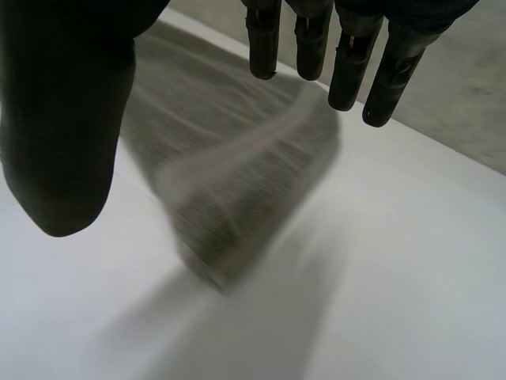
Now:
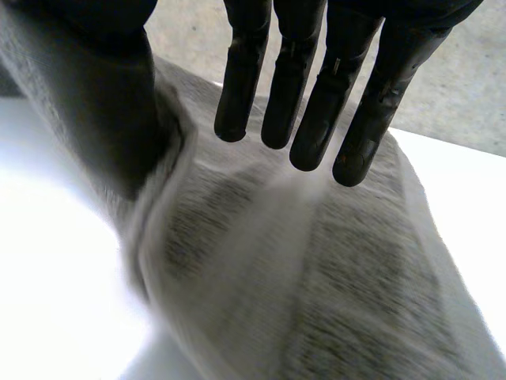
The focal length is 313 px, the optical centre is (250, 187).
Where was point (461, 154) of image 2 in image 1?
[399, 136]
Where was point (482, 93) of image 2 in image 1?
[435, 86]
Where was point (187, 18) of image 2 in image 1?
out of view
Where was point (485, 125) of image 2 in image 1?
[432, 114]
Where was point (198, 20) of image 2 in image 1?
out of view
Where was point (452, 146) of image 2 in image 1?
[401, 126]
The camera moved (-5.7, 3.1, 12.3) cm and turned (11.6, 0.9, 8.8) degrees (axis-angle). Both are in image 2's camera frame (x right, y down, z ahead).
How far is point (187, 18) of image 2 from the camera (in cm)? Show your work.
Match in image 1: out of view, so can't triangulate
Depth by eye ≈ 67.1 cm
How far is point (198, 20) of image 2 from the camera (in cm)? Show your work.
Match in image 1: out of view, so can't triangulate
Depth by eye ≈ 66.2 cm
